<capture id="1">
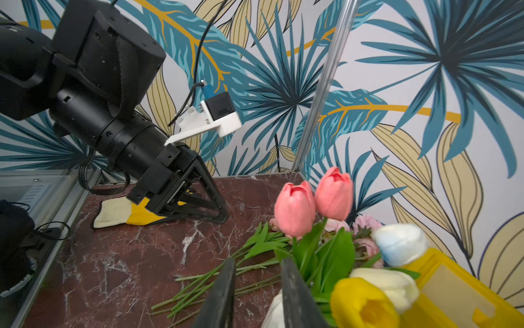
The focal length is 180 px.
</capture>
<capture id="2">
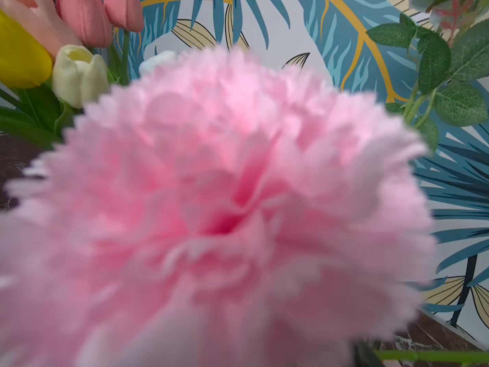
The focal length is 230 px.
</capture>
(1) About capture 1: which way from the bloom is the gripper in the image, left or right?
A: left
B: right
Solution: A: left
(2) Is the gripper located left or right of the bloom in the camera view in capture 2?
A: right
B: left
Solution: A: right
